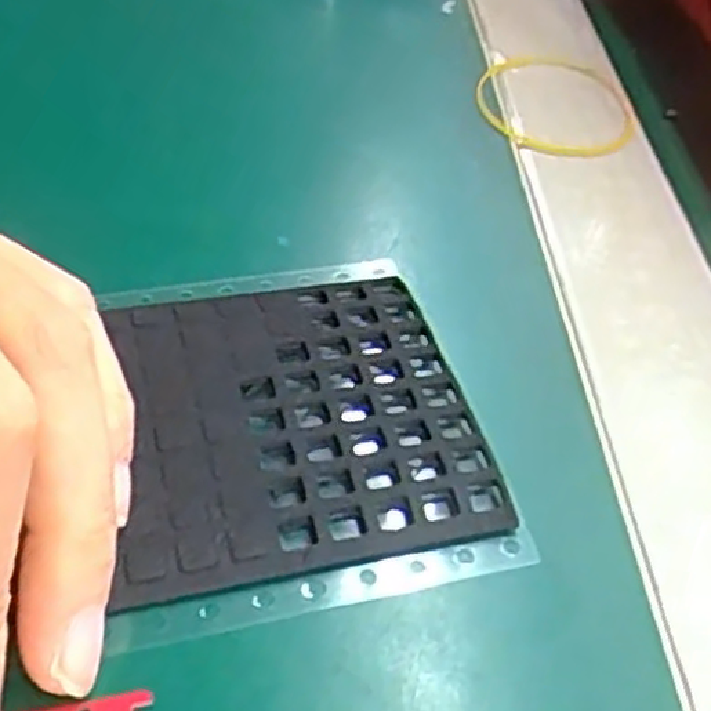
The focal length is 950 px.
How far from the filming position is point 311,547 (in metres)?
0.161

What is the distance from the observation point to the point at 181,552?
15.6cm

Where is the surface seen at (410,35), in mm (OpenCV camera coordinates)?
(19, -111, 333)

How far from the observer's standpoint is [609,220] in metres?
0.241

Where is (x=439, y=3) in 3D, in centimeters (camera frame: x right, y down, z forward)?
(2.7, -11.3, 31.0)

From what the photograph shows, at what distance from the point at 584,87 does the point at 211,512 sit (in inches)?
7.32

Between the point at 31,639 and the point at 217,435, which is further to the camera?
the point at 217,435

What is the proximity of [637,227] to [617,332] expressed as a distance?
3.8 cm

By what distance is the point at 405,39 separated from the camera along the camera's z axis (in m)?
0.338

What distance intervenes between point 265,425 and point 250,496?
17mm

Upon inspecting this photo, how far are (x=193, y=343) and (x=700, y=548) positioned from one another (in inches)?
4.11

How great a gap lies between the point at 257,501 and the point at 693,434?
92mm

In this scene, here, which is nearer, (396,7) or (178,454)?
(178,454)

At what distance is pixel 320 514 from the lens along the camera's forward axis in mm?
165

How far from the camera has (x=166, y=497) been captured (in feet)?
0.536

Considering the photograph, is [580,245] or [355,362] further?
[580,245]

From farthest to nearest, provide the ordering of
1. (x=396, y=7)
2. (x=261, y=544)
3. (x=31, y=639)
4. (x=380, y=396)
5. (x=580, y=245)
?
(x=396, y=7)
(x=580, y=245)
(x=380, y=396)
(x=261, y=544)
(x=31, y=639)

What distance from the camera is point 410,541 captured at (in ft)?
0.543

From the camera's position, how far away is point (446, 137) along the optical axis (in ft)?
1.191

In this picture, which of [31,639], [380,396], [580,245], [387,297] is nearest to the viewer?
[31,639]

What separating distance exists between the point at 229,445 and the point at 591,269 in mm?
102

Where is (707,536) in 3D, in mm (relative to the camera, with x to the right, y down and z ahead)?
(66, 34, 179)

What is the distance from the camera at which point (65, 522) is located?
13.6 centimetres
